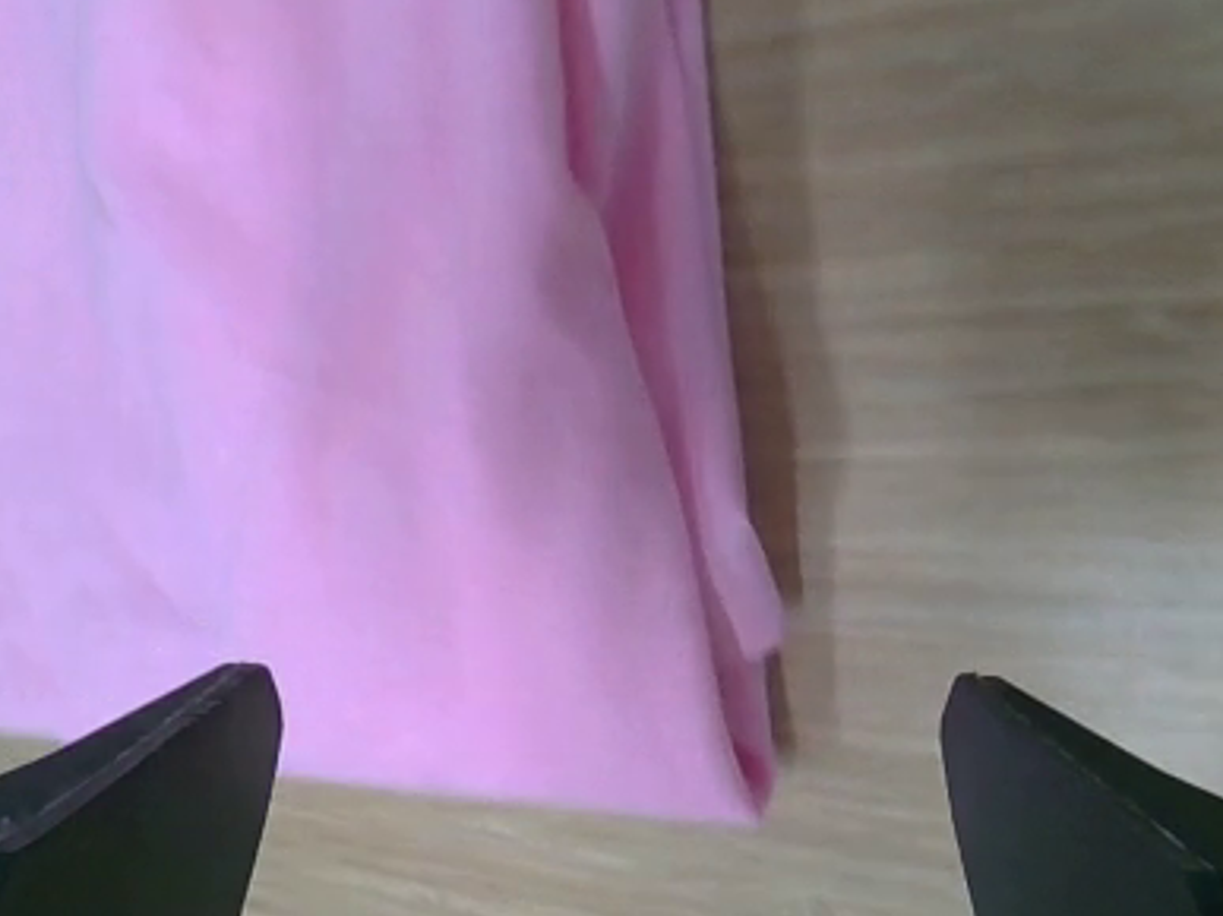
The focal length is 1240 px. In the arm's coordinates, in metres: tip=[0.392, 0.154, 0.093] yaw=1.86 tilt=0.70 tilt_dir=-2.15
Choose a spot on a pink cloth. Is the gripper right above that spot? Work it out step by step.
Pink cloth: at (235, 146)
Going straight down, the gripper lands at: (823, 517)
Gap right in the image ≈ -0.090 m
Gap up in the image ≈ 0.060 m
Image right, in the arm's axes = (cos(yaw), sin(yaw)) = (cos(1.86), sin(1.86)) = (-0.285, 0.958)
Image up, in the arm's axes = (-sin(yaw), cos(yaw)) = (-0.958, -0.285)
Move = gap right × image right + gap up × image up = -0.090 × (-0.285, 0.958) + 0.060 × (-0.958, -0.285) = (-0.032, -0.103) m
Goal = tip + move = (0.392, 0.154) + (-0.032, -0.103) = (0.360, 0.051) m
Length of the move = √((-0.032)² + (-0.103)²) = 0.108 m
Lined up (within 0.02 m)? 0.108 ≥ 0.02, so no
